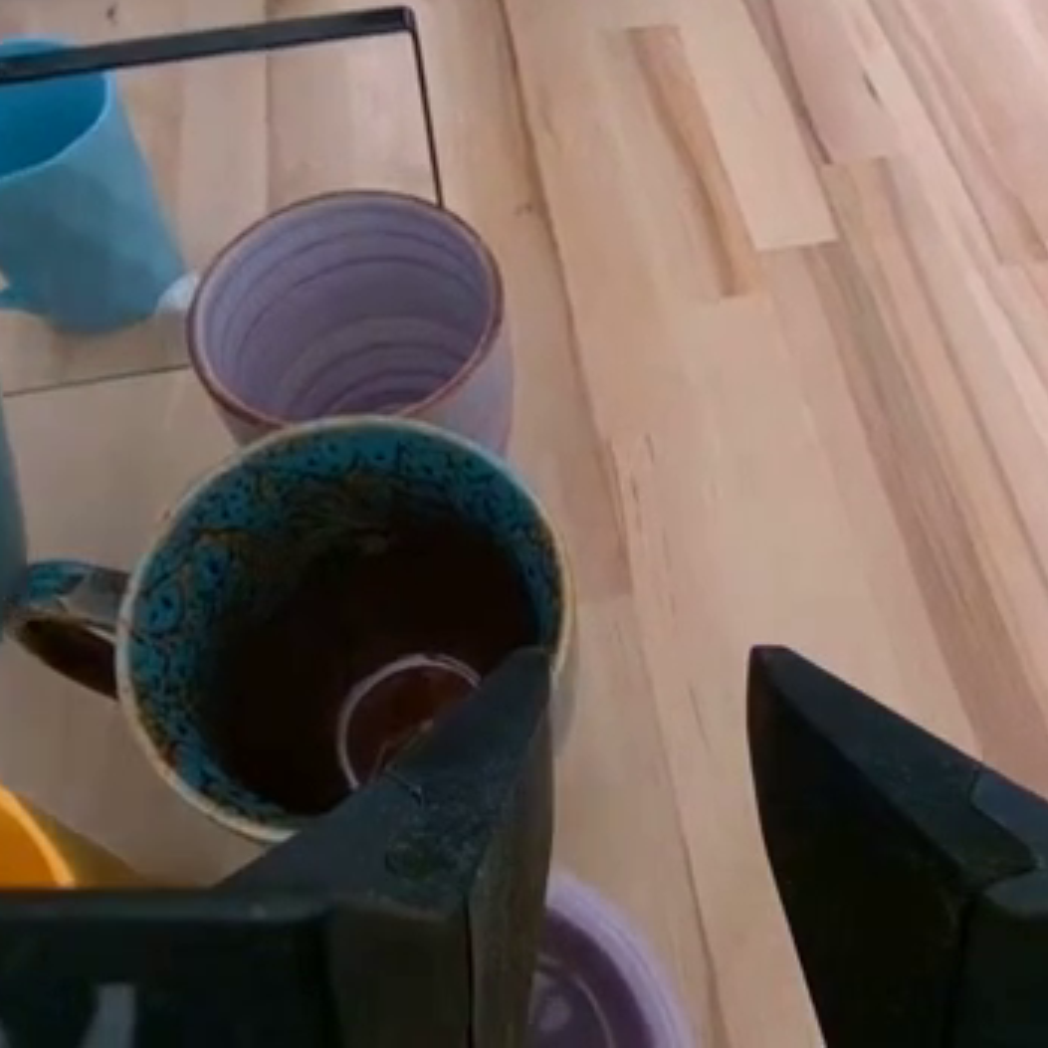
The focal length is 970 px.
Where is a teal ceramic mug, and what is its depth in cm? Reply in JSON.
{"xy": [347, 574], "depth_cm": 27.0}
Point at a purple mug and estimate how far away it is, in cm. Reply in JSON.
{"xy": [347, 306], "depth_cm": 30.0}
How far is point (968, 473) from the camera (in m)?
0.40
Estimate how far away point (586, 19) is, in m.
0.55
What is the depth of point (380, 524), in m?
0.26
